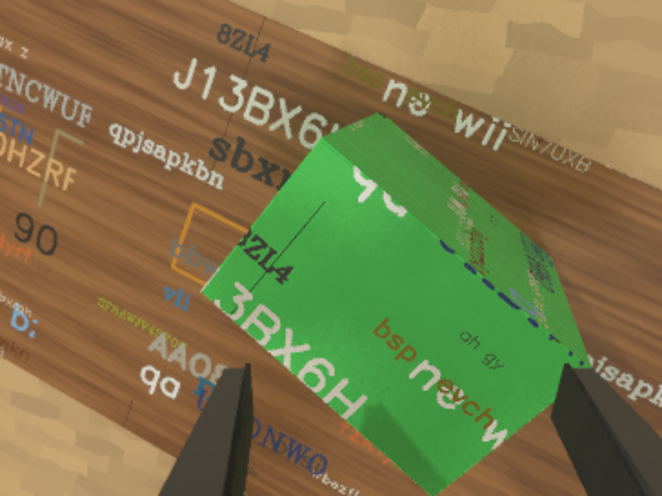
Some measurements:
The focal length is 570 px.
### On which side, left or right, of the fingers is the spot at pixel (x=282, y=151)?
Left

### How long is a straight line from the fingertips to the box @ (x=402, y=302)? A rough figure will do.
Roughly 3 cm

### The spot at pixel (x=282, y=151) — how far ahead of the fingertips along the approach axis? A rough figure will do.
Roughly 15 cm

